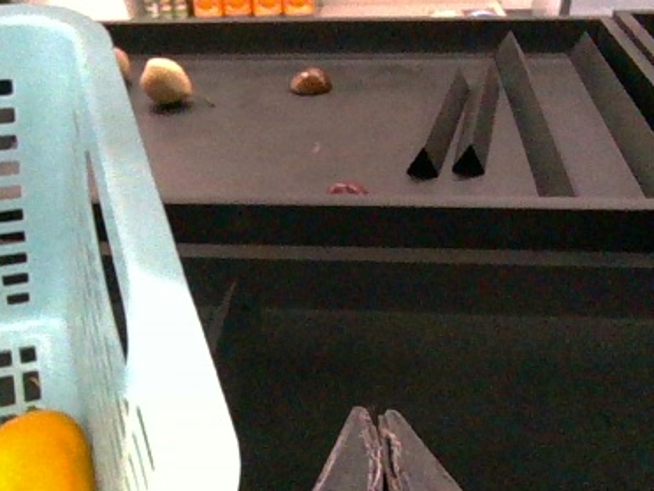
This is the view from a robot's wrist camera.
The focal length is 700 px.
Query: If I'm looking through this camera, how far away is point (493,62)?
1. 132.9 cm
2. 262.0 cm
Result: 1
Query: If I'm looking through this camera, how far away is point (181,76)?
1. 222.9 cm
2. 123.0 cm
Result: 2
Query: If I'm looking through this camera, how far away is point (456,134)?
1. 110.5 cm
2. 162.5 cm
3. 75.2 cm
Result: 1
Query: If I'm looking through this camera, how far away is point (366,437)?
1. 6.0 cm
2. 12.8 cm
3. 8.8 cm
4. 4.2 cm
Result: 3
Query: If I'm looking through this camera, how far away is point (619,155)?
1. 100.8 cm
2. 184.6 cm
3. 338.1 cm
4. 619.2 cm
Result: 1
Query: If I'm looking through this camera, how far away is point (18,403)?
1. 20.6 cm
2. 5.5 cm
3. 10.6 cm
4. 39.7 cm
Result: 4
